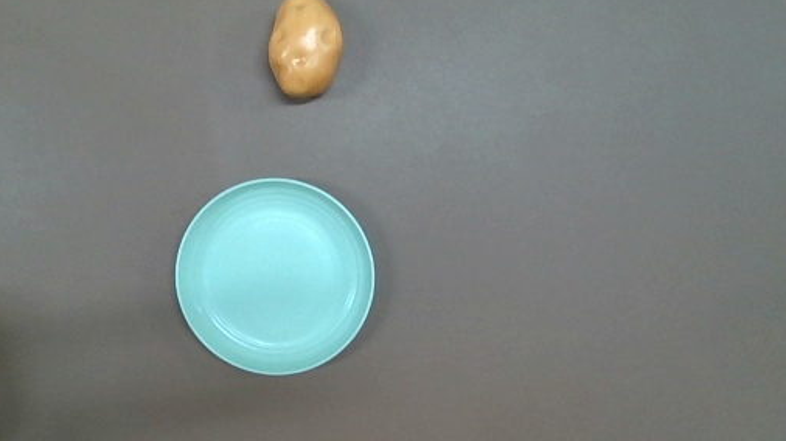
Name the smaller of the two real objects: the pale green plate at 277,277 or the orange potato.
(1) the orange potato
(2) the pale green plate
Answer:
(1) the orange potato
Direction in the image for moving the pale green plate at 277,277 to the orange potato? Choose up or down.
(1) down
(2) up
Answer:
(2) up
